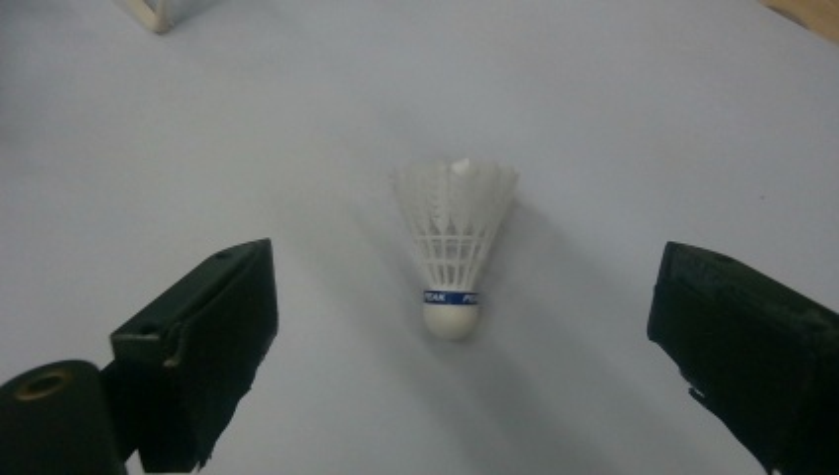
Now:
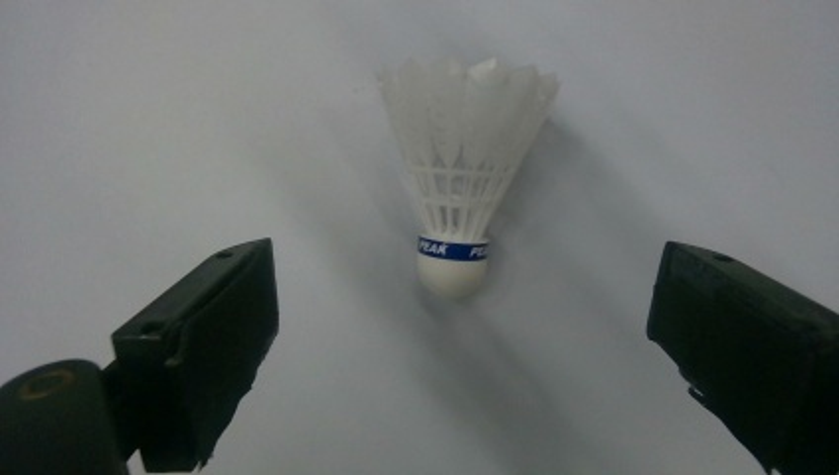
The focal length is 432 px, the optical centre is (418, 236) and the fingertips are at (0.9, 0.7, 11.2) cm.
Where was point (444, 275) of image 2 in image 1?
[443, 317]
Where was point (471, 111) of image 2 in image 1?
[456, 193]
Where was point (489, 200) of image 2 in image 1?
[475, 258]
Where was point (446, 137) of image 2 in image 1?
[439, 212]
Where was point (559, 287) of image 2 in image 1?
[539, 331]
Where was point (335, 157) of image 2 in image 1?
[356, 237]
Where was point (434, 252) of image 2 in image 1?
[435, 300]
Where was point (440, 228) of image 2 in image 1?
[439, 281]
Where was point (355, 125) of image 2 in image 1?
[371, 214]
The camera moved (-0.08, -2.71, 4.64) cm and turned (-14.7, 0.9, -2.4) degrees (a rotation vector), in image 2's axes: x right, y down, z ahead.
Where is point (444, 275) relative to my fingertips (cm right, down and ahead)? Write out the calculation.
In image 1: (443, 317)
Lens distortion: small
Corrected for the turn = (443, 317) rotated by (14.7, -0.9, 2.4) degrees = (435, 206)
Disparity in y = 206 − 275 = -69 px
Pixels from centre = 206 − 236 = -30 px
Depth = (focal length × move down − pixels from centre × move ahead) / disparity = (432 × (-2.71) − (-30) × 4.64) / (-69) = (-1170.72 − (-139.2)) / (-69) = -1031.52 / (-69) = 14.9 cm
Right of the camera = (x − centre x) × depth / focal length = (444 − 418) × 14.9 / 432 = 0.9 cm
Down from the camera = (y − centre y) × depth / focal length = (275 − 236) × 14.9 / 432 = 1.3 cm
Offset = (right, down, depth) − fingertips = (0.9, 1.3, 14.9) − (0.9, 0.7, 11.2) = (0.0, 0.6, 3.7) cm
Between the fingers? no
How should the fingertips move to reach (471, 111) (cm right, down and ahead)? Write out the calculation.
In image 1: (456, 193)
Lens distortion: small
Corrected for the turn = (456, 193) rotated by (14.7, -0.9, 2.4) degrees = (456, 77)
Disparity in y = 77 − 111 = -34 px
Pixels from centre = 77 − 236 = -159 px
Depth = (focal length × move down − pixels from centre × move ahead) / disparity = (432 × (-2.71) − (-159) × 4.64) / (-34) = (-1170.72 − (-737.76)) / (-34) = -432.96 / (-34) = 12.7 cm
Right of the camera = (x − centre x) × depth / focal length = (471 − 418) × 12.7 / 432 = 1.6 cm
Down from the camera = (y − centre y) × depth / focal length = (111 − 236) × 12.7 / 432 = -3.7 cm
Offset = (right, down, depth) − fingertips = (1.6, -3.7, 12.7) − (0.9, 0.7, 11.2) = (0.7, -4.4, 1.5) cm
Between the fingers? no
